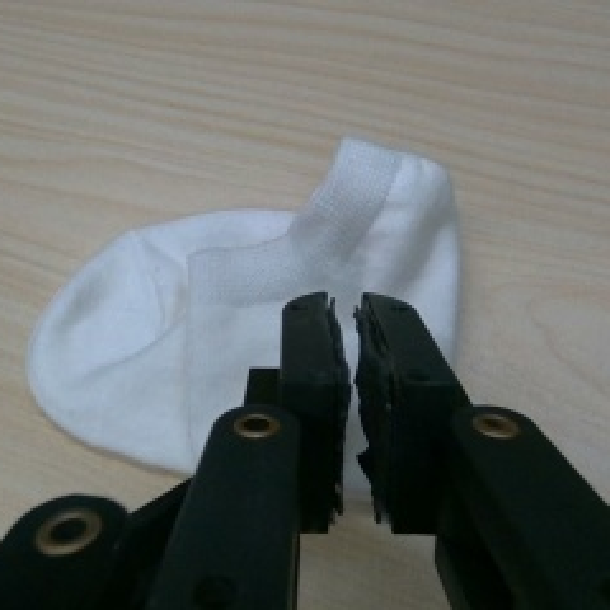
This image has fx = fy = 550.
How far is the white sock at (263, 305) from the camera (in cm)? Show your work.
Real size ≈ 11.8 cm
Edge pixels: (41, 403), (456, 222)
Size in pixels = √((456 - 41)² + (403 - 222)²) = 453 px
Distance from the camera = focal length · real size / size in pixels = 550 · 11.8 / 453 = 14.3 cm
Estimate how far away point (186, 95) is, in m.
0.203
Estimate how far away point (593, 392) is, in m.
0.137
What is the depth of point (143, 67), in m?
0.213
